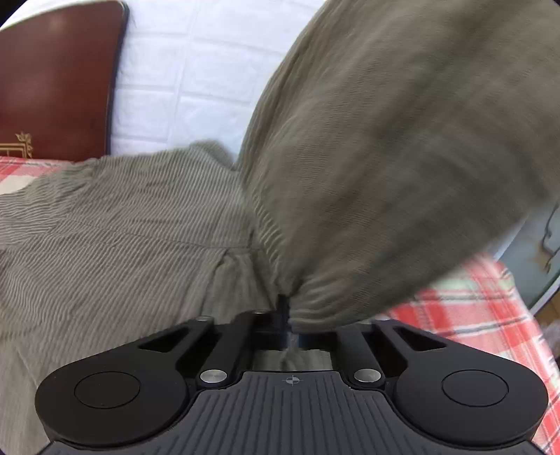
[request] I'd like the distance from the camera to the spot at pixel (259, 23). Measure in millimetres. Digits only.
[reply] 223
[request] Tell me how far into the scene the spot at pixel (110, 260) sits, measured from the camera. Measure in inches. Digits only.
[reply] 6.9
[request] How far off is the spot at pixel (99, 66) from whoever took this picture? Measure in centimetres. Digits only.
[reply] 20.3
